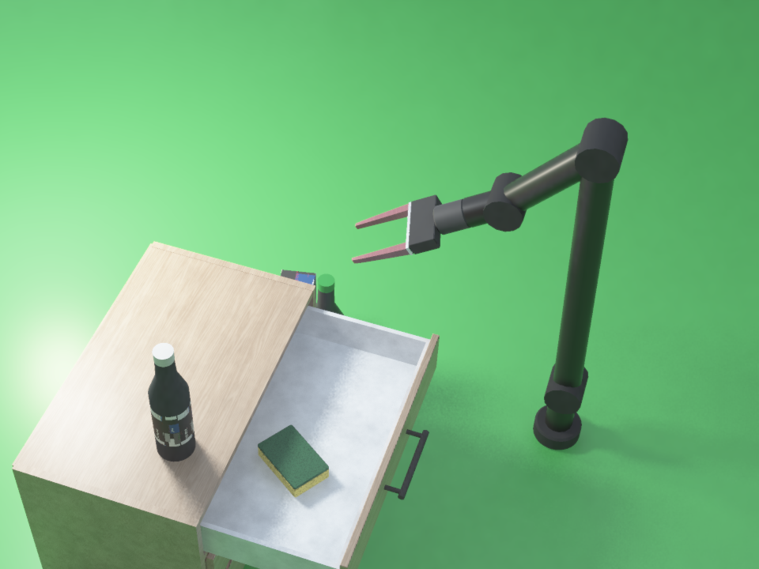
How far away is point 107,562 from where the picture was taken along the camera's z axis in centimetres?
212.7

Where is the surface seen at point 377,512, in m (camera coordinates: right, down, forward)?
(-0.003, 0.356, 2.070)

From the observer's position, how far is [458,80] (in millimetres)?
3153

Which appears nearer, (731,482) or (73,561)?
(73,561)

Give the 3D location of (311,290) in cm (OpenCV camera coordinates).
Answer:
(-11.5, 1.0, 226.1)

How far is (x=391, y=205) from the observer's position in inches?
112.74

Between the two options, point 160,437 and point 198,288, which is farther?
point 198,288

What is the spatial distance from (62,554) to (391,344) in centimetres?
64.4

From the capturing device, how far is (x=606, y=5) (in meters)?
3.37

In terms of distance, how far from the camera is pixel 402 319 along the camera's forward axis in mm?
2650

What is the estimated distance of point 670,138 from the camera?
3.04 m

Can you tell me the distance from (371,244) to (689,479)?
81.4cm

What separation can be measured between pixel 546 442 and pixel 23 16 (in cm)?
172.0

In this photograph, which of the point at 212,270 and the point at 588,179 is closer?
the point at 588,179

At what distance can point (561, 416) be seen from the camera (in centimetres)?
240.1

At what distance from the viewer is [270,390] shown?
2.24 metres

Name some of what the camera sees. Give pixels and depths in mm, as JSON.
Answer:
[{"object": "sponge", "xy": [293, 461], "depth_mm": 2114}]

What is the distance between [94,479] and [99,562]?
210 millimetres
